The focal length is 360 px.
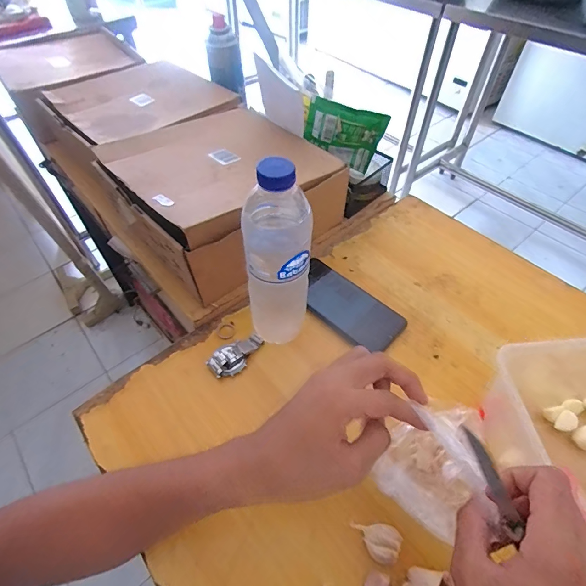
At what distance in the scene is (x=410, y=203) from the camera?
23.94 inches

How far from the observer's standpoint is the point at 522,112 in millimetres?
2069

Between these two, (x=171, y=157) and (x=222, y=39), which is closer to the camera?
(x=171, y=157)

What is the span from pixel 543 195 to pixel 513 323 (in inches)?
68.29

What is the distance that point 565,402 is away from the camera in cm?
38.6

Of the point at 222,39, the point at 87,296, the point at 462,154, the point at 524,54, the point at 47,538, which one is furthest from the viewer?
the point at 524,54

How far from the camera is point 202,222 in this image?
1.240ft

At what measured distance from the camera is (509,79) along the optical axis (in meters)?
2.041

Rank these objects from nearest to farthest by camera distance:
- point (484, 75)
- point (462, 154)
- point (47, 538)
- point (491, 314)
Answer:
point (47, 538) → point (491, 314) → point (484, 75) → point (462, 154)

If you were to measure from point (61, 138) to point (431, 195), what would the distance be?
5.019 feet

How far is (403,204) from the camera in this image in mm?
607

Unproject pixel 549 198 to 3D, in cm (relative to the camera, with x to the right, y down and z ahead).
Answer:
(127.4, -46.9, 177.6)

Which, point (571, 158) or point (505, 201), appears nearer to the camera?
point (505, 201)

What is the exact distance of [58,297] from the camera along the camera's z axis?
55.70 inches

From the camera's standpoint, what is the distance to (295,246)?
0.315m

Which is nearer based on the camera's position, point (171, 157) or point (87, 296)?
point (171, 157)

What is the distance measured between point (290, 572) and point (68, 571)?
0.182 meters

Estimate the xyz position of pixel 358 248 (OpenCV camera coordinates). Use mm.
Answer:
(99, -67, 542)

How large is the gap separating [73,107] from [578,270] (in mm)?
1803

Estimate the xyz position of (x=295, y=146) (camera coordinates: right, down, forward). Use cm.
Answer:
(0.4, -20.6, 50.2)

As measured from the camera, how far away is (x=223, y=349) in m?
0.421

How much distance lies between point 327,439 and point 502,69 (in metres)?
2.569

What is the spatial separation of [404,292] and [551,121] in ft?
7.113
